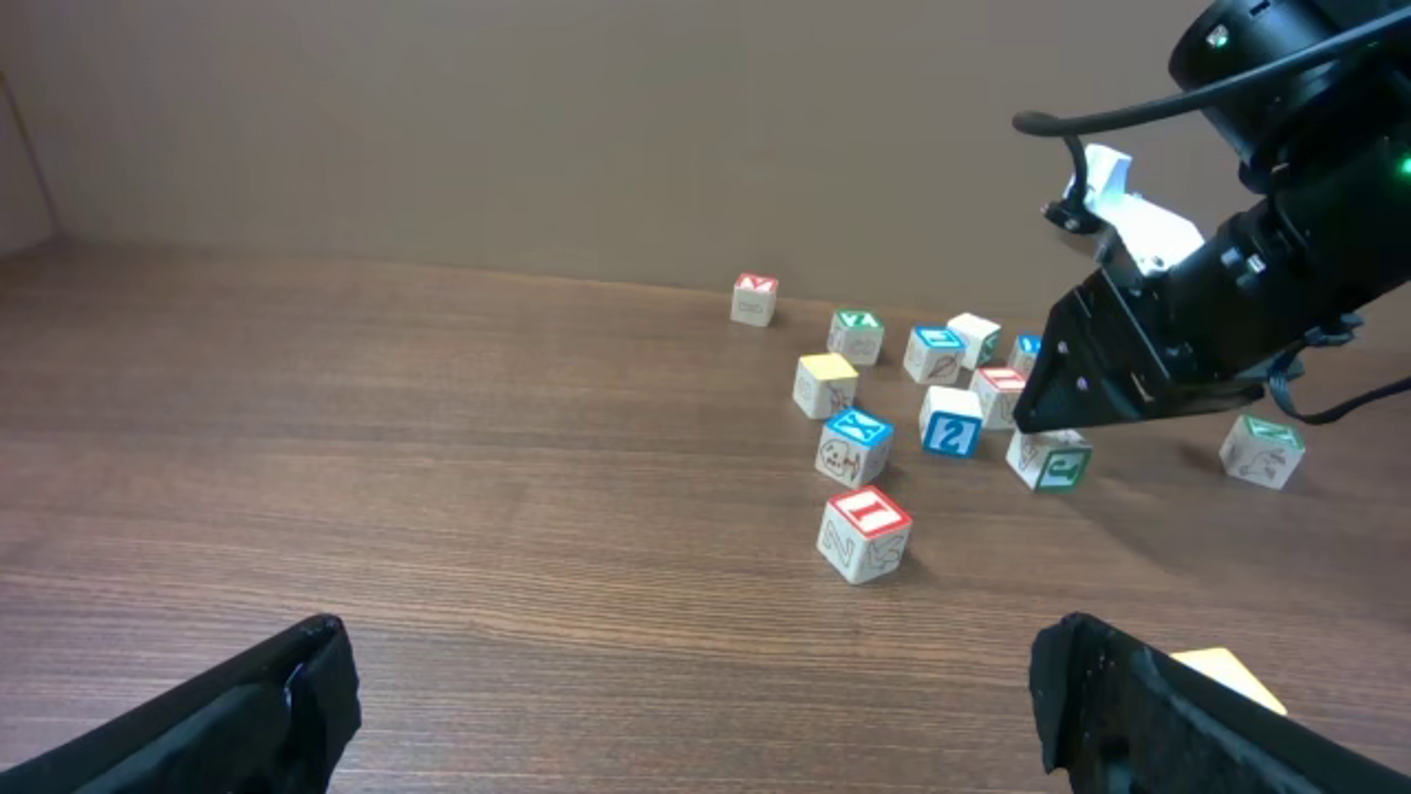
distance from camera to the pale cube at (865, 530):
32.4 cm
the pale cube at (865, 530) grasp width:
4.6 cm
